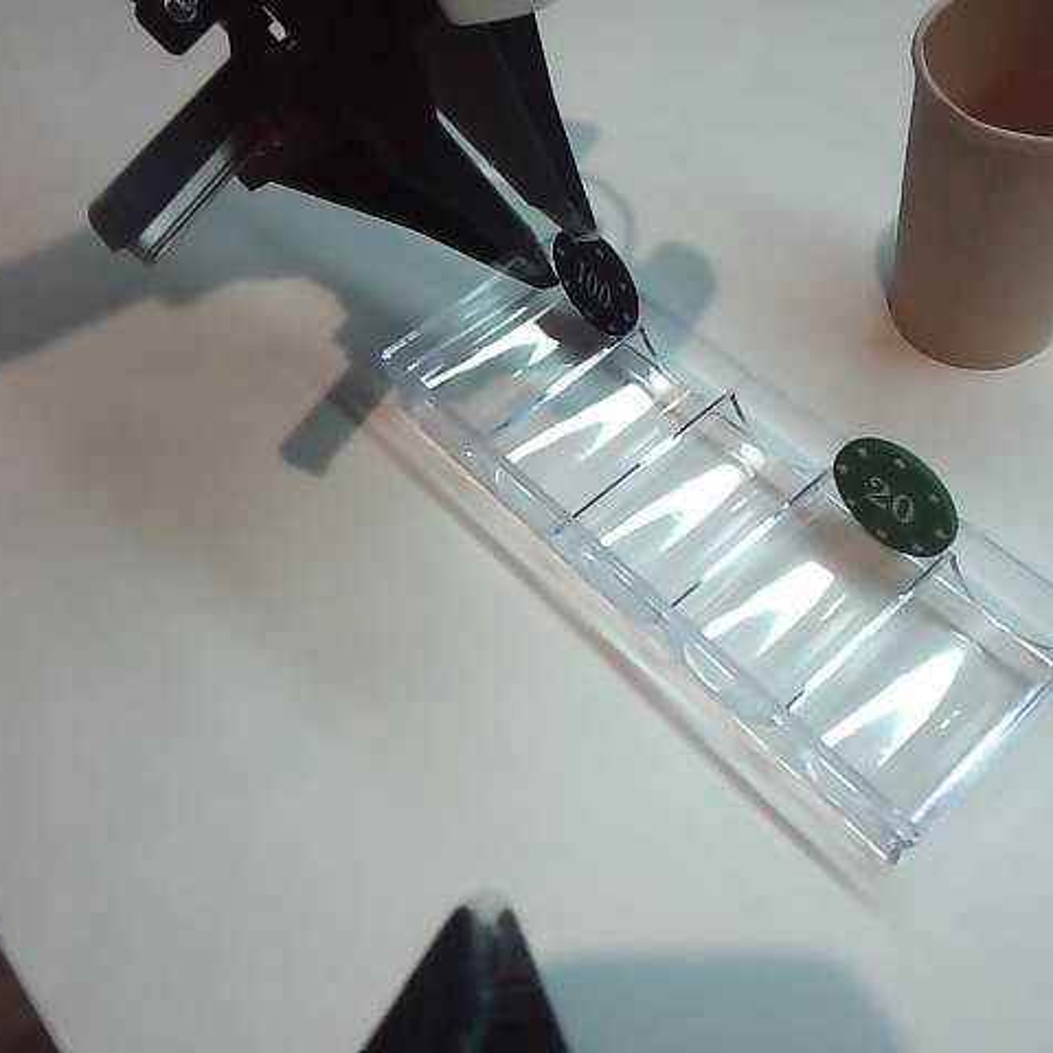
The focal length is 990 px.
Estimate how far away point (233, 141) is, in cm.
23.2
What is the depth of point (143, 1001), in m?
0.240
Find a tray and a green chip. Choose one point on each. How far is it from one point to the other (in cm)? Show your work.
Tray: at (863, 674), depth ~ 26.9 cm
Green chip: at (893, 492), depth ~ 26.9 cm
Difference across the image ~ 5.0 cm
Depth difference = 26.9 - 26.9 = 0.0 cm
Distance = sqrt(difference across the image**2 + depth difference**2) = sqrt(5.0**2 + 0.0**2) = 5.0 cm
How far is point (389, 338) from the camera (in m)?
0.348
